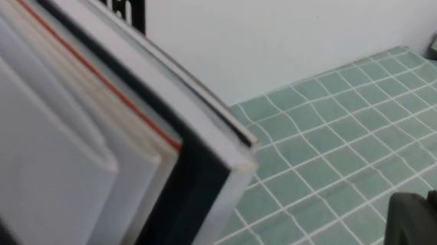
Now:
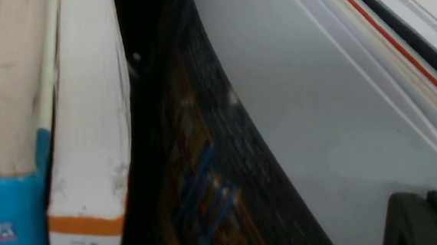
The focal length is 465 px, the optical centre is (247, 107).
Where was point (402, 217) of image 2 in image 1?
on the gripper
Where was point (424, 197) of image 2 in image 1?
on the gripper
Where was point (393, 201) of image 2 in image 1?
on the gripper
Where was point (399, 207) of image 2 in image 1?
on the gripper
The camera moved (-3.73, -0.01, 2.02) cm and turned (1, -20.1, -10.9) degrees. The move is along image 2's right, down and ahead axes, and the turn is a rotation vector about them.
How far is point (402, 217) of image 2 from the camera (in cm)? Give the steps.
In image 1: it moves with the camera, so can't triangulate
Depth ≈ 10.4 cm
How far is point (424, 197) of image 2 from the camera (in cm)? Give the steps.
In image 1: it moves with the camera, so can't triangulate
Depth ≈ 11.3 cm
